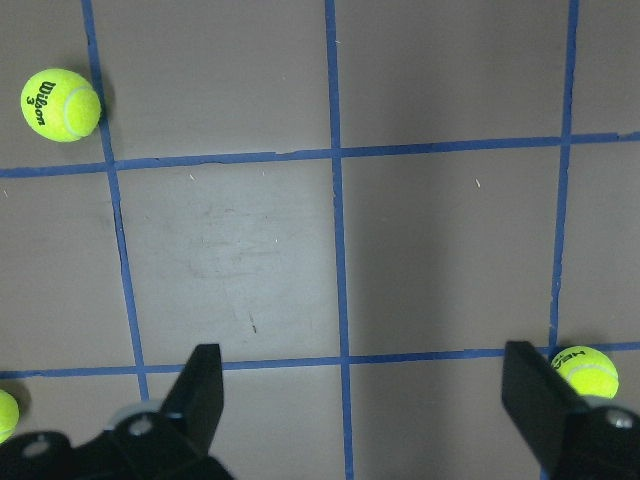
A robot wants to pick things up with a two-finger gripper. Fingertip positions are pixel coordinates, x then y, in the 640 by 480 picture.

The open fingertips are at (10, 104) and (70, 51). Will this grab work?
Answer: No

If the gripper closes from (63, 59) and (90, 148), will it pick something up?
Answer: Yes

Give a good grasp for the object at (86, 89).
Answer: [[65, 59], [67, 151]]

